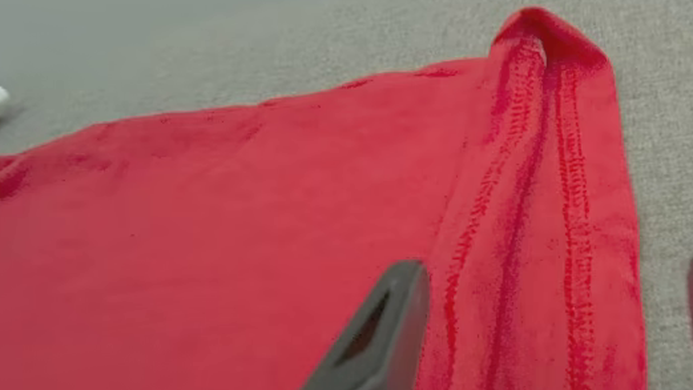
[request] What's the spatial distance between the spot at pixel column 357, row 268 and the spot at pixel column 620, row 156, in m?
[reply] 0.076 m
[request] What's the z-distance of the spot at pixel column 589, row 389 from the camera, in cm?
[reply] 12.3 cm
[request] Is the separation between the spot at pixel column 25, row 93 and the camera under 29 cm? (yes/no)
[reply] no
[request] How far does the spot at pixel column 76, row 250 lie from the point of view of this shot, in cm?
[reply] 23.1 cm
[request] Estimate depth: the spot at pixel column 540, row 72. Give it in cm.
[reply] 19.6 cm
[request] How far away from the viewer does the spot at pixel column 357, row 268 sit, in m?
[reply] 0.176 m
